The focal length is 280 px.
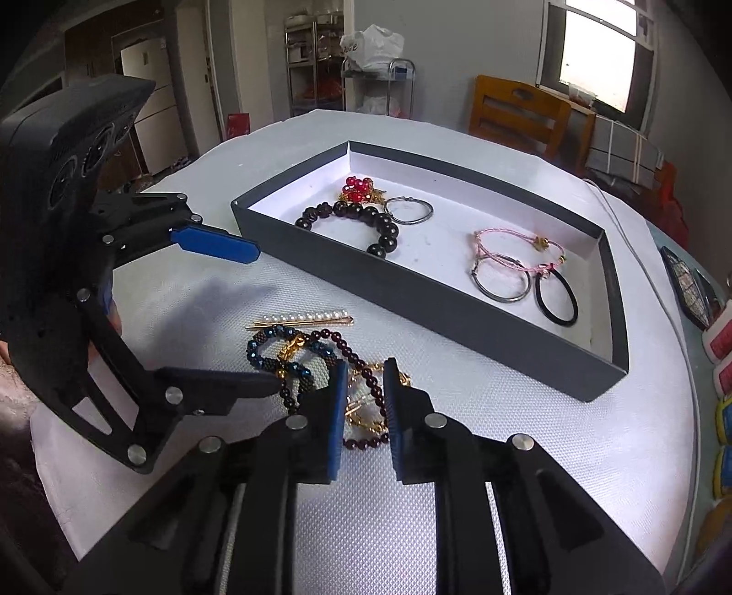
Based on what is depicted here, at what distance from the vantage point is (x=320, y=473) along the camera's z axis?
6.3 cm

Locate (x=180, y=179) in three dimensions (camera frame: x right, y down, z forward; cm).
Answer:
(-29.2, -19.3, 35.0)

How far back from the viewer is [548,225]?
22.4 centimetres

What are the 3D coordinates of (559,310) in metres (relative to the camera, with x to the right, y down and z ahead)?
(0.148, 0.008, 0.174)

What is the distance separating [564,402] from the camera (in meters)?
0.131

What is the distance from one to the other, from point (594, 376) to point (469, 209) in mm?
199

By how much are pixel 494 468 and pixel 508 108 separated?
4.149 ft

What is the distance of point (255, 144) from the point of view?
42.4 centimetres

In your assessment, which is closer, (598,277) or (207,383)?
(207,383)

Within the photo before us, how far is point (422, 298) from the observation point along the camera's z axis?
0.151 m

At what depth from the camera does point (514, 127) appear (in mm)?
852

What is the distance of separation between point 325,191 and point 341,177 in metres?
0.037

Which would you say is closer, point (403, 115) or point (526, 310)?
point (526, 310)

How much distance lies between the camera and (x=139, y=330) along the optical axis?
0.164m

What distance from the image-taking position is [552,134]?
74.1 centimetres

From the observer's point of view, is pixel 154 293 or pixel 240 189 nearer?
pixel 154 293

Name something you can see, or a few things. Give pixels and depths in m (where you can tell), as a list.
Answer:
- dark grey tray (412,293): 0.153 m
- gold chain (366,412)
- white cable (647,272)
- dark red bead bracelet (339,343)
- blue beaded bracelet (275,357)
- pearl hair clip (298,320): 0.171 m

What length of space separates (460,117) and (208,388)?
136.6cm
